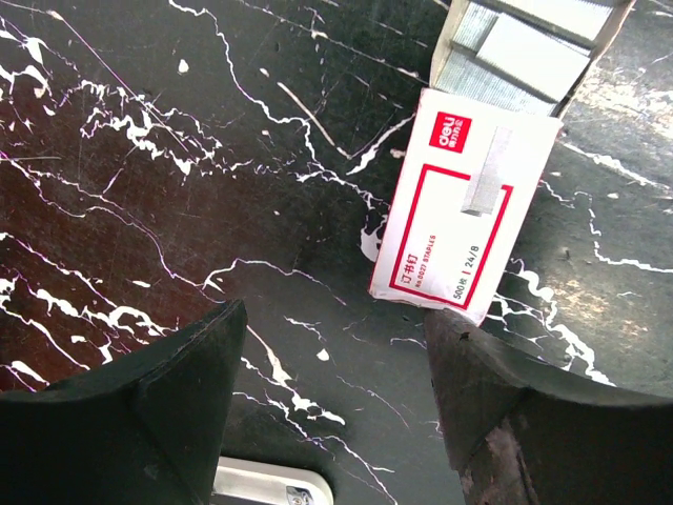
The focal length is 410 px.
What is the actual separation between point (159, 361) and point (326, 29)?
110 mm

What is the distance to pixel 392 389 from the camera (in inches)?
6.73

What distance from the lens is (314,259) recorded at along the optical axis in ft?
0.528

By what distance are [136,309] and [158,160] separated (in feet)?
0.264

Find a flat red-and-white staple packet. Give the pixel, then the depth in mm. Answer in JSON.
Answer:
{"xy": [462, 226], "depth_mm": 125}

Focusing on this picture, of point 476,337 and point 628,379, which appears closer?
point 476,337

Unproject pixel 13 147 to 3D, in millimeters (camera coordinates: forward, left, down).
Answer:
(194, 156, -52)

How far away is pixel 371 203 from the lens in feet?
0.478

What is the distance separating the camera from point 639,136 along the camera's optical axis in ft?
0.372

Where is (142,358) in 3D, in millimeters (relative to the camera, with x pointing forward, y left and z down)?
(89, 43, 22)

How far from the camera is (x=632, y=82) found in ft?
0.360

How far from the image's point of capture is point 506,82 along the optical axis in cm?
11.1

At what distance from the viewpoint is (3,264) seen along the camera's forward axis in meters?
0.228

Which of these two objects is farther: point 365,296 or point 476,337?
point 365,296

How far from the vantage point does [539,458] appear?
0.216ft

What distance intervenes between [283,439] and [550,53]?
0.629ft

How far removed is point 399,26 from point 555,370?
105 millimetres

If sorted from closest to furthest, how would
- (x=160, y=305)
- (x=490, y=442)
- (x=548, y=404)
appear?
(x=548, y=404) → (x=490, y=442) → (x=160, y=305)
